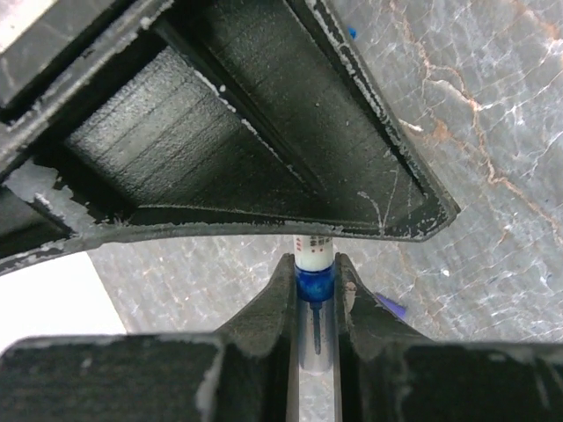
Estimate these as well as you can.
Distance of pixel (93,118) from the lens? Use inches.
3.0 inches.

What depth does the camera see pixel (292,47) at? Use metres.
0.075 metres.

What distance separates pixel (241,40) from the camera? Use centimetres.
7.2 centimetres.

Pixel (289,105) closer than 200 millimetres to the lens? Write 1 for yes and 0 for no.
1

